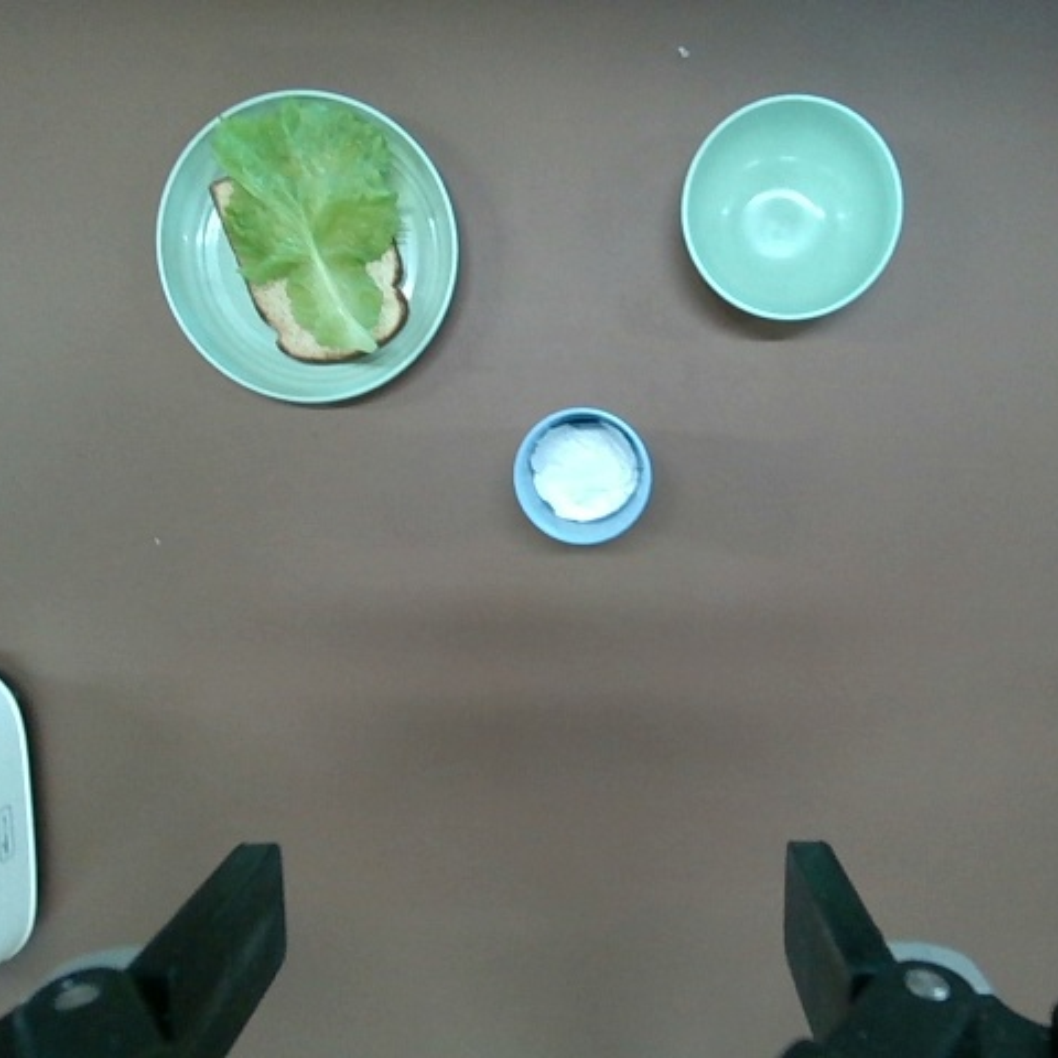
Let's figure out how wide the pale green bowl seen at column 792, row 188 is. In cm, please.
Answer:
13.6
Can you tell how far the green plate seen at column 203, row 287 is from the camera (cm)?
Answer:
57.2
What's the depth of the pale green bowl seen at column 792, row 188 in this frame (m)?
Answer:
0.558
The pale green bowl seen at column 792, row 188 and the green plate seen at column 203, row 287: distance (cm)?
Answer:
39.8
